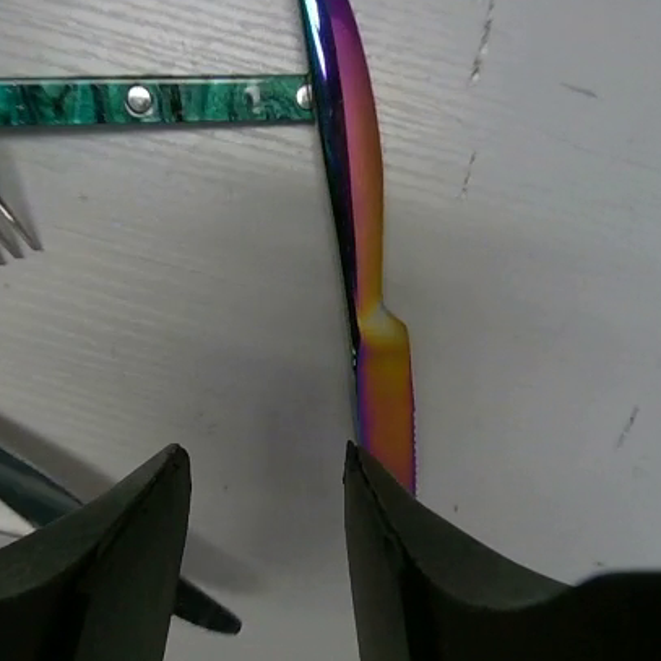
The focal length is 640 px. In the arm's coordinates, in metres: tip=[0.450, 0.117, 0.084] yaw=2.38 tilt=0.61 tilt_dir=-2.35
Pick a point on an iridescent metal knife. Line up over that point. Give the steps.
Iridescent metal knife: pixel (358, 233)
Spot straight below the gripper: (271, 384)
Offset right in the picture: about 0.026 m
Offset up in the picture: about 0.050 m
Picture right, in the arm's axes = (cos(yaw), sin(yaw)) = (cos(2.38), sin(2.38)) = (-0.724, 0.690)
Picture up, in the arm's axes = (-sin(yaw), cos(yaw)) = (-0.690, -0.724)
Move = offset right * picture right + offset up * picture up = 0.026 * (-0.724, 0.690) + 0.050 * (-0.690, -0.724) = (-0.053, -0.018) m
Target = tip + move = (0.450, 0.117) + (-0.053, -0.018) = (0.397, 0.099) m
Distance to move = sqrt((-0.053)^2 + (-0.018)^2) = 0.056 m
Lined up before the move (within 0.02 m)? 0.056 >= 0.02, so no
